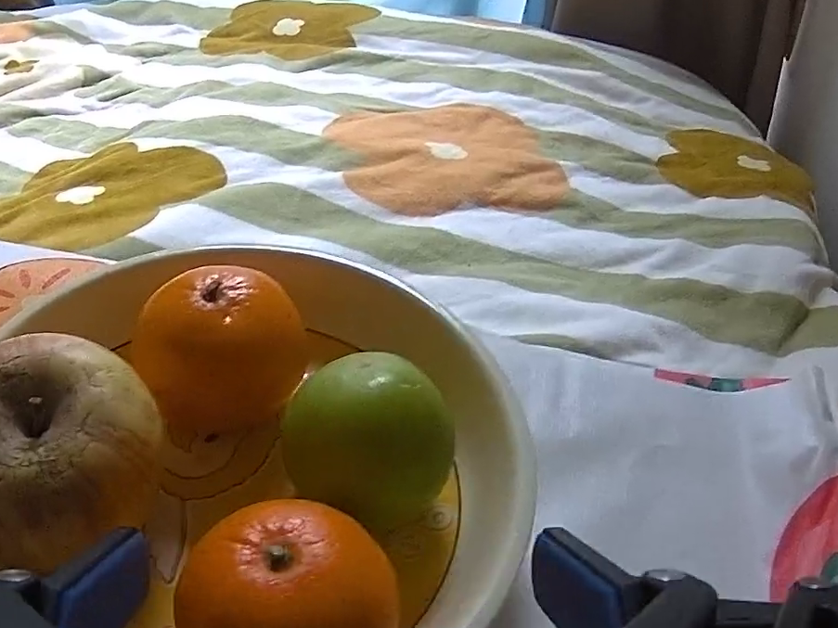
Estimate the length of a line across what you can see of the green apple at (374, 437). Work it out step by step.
Physical size ≈ 5.2 cm
Endpoints: (292, 397), (448, 473)
Size in the image = √((448 − 292)² + (473 − 397)²) = 174 px
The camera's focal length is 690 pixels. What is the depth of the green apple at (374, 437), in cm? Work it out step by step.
Distance from the camera = focal length × physical size / size in the image = 690 × 5.2 / 174 = 20.6 cm
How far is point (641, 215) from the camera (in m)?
0.69
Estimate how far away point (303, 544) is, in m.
0.16
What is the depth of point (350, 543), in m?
0.17
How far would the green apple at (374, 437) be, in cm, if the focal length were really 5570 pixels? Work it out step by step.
Distance from the camera = focal length × physical size / size in the image = 5570 × 5.2 / 174 = 166.5 cm
